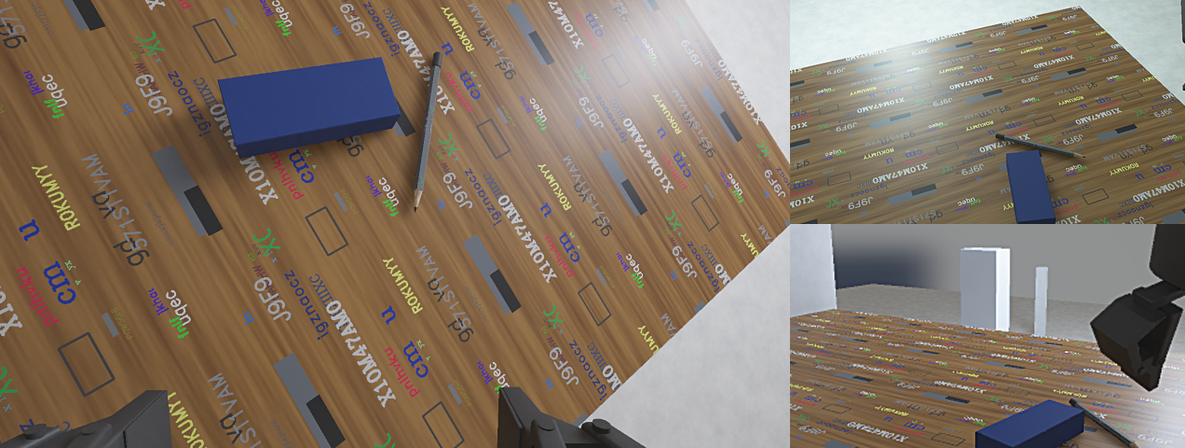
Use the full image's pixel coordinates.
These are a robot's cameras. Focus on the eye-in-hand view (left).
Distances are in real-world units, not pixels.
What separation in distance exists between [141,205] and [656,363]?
4.149ft

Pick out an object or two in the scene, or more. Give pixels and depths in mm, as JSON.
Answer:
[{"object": "block", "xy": [308, 105], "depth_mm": 281}, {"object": "pencil", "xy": [426, 128], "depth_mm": 324}]

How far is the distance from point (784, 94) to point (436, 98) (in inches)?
70.86

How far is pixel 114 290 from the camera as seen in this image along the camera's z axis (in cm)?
25.2

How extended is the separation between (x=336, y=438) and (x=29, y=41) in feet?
1.104

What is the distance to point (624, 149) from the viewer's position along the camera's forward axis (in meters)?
0.384

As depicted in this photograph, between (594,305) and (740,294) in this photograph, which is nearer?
(594,305)

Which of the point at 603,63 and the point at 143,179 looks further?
the point at 603,63

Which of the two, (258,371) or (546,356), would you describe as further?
(546,356)

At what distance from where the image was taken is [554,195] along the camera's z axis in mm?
352

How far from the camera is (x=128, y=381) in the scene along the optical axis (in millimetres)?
245

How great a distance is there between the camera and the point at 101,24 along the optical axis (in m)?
0.281

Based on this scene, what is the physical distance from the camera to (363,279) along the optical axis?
0.965ft

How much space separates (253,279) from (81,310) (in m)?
0.100

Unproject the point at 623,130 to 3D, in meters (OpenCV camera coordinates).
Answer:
(0.222, -0.090, 0.388)

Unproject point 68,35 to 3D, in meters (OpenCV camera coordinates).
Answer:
(-0.225, -0.129, 0.274)

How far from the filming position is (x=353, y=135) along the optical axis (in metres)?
0.312

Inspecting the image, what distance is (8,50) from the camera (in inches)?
10.33
